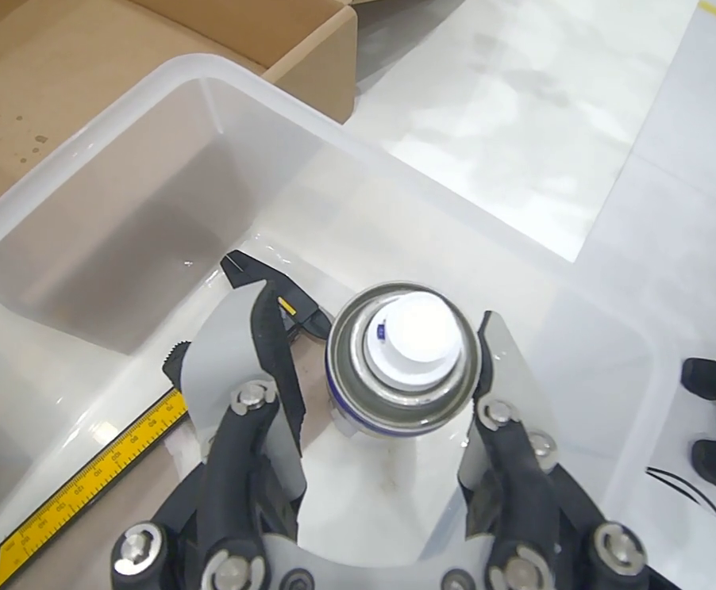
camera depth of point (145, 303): 18.6 cm
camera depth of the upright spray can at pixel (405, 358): 8.7 cm
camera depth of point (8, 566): 15.0 cm
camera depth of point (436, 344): 8.6 cm
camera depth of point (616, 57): 31.2 cm
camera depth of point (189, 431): 18.2 cm
